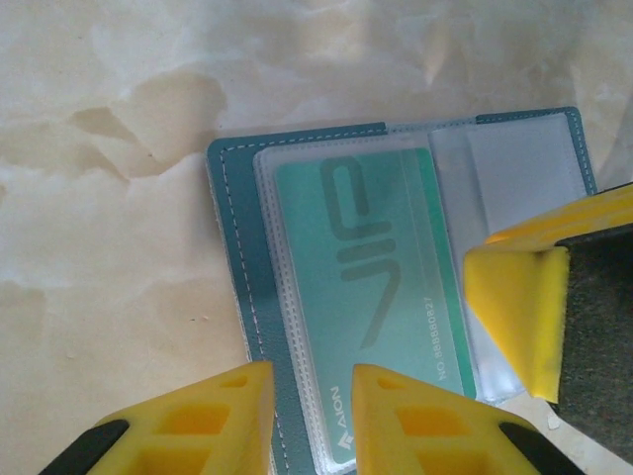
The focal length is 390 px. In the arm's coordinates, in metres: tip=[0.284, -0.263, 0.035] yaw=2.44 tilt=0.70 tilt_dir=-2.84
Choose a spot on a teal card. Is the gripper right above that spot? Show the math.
Teal card: at (376, 297)
Spot straight below the gripper: (296, 373)
Error right in the picture ≈ 0.025 m
Error up in the picture ≈ 0.020 m
Picture right, in the arm's axes = (cos(yaw), sin(yaw)) = (cos(2.44), sin(2.44)) = (-0.764, 0.645)
Picture up, in the arm's axes = (-sin(yaw), cos(yaw)) = (-0.645, -0.764)
Move = error right × picture right + error up × picture up = 0.025 × (-0.764, 0.645) + 0.020 × (-0.645, -0.764) = (-0.032, 0.001) m
Goal = tip + move = (0.284, -0.263) + (-0.032, 0.001) = (0.252, -0.262) m
Length of the move = √((-0.032)² + 0.001²) = 0.032 m
Lined up (within 0.02 m)? 0.032 ≥ 0.02, so no
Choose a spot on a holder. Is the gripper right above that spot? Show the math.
Holder: at (232, 257)
Spot straight below the gripper: (296, 373)
Error right in the picture ≈ -0.017 m
Error up in the picture ≈ 0.030 m
Picture right, in the arm's axes = (cos(yaw), sin(yaw)) = (cos(2.44), sin(2.44)) = (-0.764, 0.645)
Picture up, in the arm's axes = (-sin(yaw), cos(yaw)) = (-0.645, -0.764)
Move = error right × picture right + error up × picture up = -0.017 × (-0.764, 0.645) + 0.030 × (-0.645, -0.764) = (-0.006, -0.034) m
Goal = tip + move = (0.284, -0.263) + (-0.006, -0.034) = (0.278, -0.297) m
Length of the move = √((-0.006)² + (-0.034)²) = 0.035 m
Lined up (within 0.02 m)? 0.035 ≥ 0.02, so no
